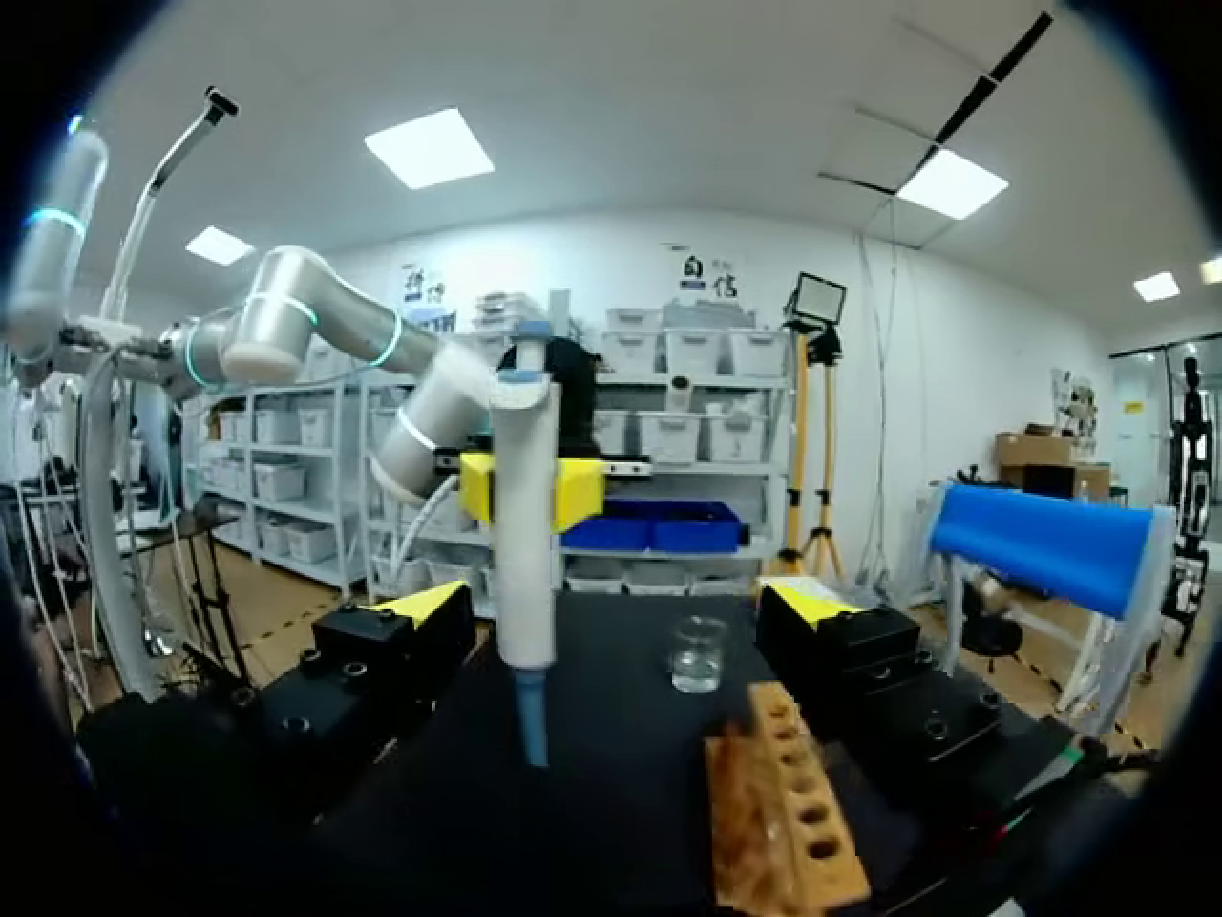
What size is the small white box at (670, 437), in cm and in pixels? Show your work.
Real size ≈ 26.0 cm
Edge pixels: (641, 436), (698, 439)
Apparent size = √((698 - 641)² + (439 - 436)²) = 57 px
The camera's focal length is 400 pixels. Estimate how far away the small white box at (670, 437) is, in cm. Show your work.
Depth = focal length × real size / apparent size = 400 × 26.0 / 57 = 182.5 cm
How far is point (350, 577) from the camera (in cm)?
211.1
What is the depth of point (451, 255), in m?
2.542
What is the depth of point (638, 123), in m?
1.551
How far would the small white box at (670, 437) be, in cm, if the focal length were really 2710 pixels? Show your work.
Depth = focal length × real size / apparent size = 2710 × 26.0 / 57 = 1236.1 cm
